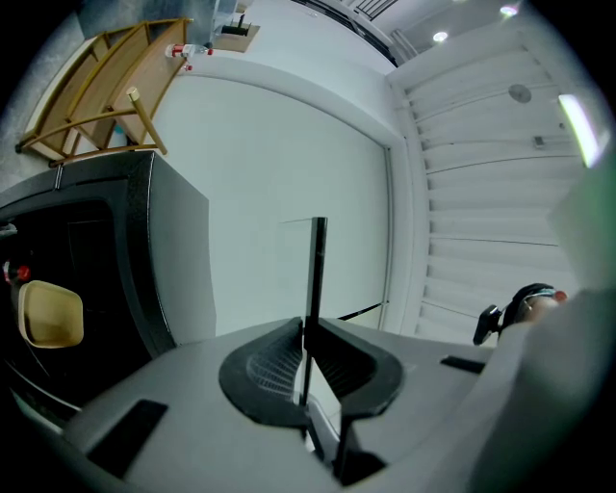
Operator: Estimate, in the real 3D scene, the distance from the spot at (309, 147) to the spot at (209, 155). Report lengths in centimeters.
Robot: 64.4 cm.
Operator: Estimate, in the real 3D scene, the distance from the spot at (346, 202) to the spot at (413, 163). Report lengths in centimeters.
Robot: 102.2 cm.
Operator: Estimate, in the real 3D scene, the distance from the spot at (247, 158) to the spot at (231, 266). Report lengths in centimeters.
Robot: 61.6 cm.
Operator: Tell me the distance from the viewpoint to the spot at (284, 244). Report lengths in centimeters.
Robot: 87.2 cm.
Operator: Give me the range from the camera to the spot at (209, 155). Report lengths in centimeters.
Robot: 61.9 cm.
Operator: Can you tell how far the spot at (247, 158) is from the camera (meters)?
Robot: 0.721 m.
